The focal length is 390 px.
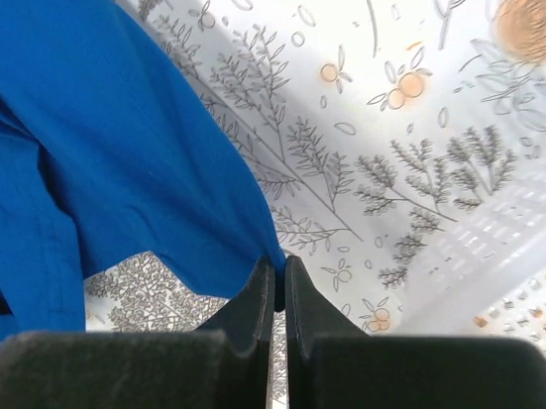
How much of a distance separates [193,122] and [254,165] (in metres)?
0.050

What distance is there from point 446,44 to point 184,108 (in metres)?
0.131

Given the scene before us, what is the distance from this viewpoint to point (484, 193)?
212 millimetres

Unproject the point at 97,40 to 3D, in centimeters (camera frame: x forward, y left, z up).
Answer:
(17.6, 7.8, 7.3)

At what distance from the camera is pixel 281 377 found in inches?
4.04

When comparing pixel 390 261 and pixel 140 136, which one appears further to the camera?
pixel 390 261

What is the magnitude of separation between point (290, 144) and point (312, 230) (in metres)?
0.051

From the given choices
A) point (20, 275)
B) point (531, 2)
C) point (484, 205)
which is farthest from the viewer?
point (20, 275)

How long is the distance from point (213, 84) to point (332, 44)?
0.063m

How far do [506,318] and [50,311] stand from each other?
0.282 m

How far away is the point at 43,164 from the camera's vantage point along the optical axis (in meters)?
0.223

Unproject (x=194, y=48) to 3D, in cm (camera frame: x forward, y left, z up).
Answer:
(19.8, 3.9, 7.9)

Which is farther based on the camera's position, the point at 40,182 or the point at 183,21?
the point at 40,182

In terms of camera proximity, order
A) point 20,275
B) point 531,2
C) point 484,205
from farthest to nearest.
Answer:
point 20,275
point 484,205
point 531,2

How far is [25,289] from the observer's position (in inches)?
9.48

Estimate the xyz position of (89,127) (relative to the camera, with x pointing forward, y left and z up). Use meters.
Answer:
(0.191, 0.088, 0.037)

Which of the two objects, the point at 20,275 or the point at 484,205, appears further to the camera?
the point at 20,275

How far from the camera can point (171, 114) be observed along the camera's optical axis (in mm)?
179

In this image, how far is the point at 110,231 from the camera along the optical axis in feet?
0.760

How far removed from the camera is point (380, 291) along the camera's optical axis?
23.5 centimetres

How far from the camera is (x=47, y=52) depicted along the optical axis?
0.184m

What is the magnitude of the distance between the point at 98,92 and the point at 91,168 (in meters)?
0.037

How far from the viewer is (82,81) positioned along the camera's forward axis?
0.603 ft
